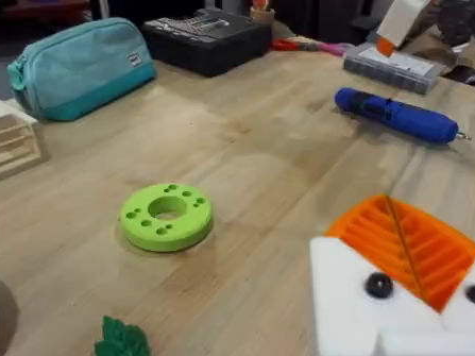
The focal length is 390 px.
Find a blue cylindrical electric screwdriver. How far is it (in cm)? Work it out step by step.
Pixel: (396, 115)
Endpoints: (334, 99), (464, 136)
Apparent size = √((464 - 334)² + (136 - 99)²) = 135 px
Actual size ≈ 22.6 cm
Depth = focal length · actual size / apparent size = 390 · 22.6 / 135 = 65.3 cm
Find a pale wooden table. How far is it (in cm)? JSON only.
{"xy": [264, 169], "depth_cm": 50.1}
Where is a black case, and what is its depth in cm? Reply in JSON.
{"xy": [210, 39], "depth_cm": 69.2}
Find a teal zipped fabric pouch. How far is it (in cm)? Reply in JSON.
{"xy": [81, 65], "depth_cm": 53.7}
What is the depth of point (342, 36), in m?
1.707
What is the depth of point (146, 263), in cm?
35.6
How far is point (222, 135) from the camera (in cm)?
55.4
